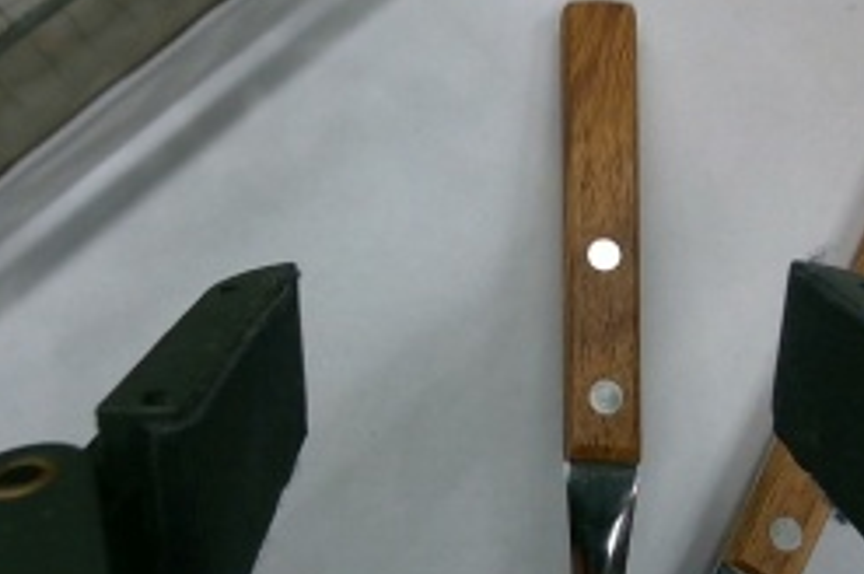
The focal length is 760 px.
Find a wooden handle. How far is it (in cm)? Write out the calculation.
Position in the image: (599, 57)
Opposite edges: (564, 232), (638, 232)
Size in pixels = 638 − 564 = 74 px
True size ≈ 1.4 cm
Depth = focal length × true size ÷ size in pixels = 760 × 1.4 ÷ 74 = 14.4 cm
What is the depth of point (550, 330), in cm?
15.6
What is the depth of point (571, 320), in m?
0.141
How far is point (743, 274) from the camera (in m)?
0.159
